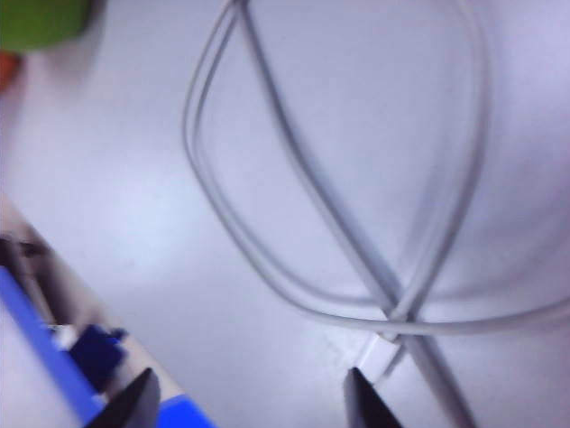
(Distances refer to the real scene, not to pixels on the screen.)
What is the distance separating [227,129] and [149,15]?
8.6 centimetres

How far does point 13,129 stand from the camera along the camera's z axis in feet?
1.09

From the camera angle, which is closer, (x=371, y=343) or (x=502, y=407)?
(x=502, y=407)

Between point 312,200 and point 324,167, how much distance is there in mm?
14

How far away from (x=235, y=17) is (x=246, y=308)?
13.2 cm

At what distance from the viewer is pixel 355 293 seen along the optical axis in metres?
0.16

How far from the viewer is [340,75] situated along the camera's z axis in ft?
0.50

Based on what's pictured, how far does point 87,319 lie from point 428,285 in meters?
0.24

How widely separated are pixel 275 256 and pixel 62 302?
0.21m

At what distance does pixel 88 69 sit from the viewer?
0.859 ft

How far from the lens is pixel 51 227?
305 mm

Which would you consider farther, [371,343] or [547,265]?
[371,343]

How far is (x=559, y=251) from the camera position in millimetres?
115

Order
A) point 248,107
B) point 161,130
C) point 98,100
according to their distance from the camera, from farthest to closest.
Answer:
point 98,100 → point 161,130 → point 248,107

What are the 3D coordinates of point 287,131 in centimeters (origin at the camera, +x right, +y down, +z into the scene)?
(0.1, -3.4, 17.1)

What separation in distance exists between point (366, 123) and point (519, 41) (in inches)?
2.04

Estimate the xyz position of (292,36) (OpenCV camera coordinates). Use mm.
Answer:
(3, -72, 166)

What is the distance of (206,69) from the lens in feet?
0.65

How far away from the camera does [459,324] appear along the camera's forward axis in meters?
0.13

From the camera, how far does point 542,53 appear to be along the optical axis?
114mm

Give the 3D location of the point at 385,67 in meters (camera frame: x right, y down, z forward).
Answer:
(0.035, -0.051, 0.143)

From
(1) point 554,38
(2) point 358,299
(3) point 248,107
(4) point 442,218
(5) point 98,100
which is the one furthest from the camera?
(5) point 98,100

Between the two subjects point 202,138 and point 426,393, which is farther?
point 202,138
